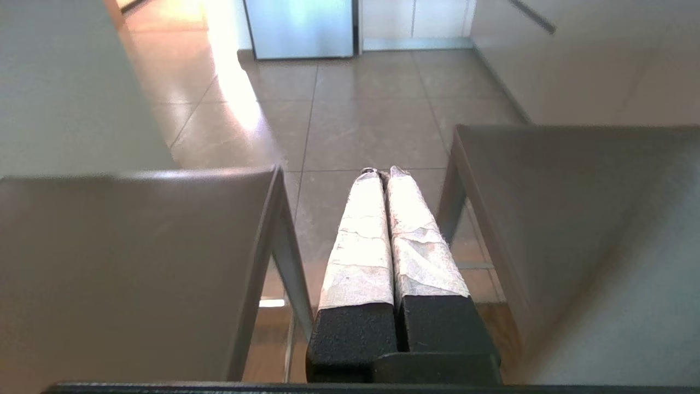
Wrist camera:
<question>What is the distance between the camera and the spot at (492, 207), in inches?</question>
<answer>17.6 inches</answer>
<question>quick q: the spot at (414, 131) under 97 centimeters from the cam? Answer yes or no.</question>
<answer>No</answer>
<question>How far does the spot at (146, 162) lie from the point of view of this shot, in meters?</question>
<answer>1.176 meters</answer>
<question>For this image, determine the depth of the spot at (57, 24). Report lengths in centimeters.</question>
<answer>81.9 centimeters</answer>
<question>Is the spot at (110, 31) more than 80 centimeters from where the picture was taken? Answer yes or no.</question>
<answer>Yes</answer>
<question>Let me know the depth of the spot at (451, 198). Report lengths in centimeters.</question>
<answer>63.8 centimeters</answer>
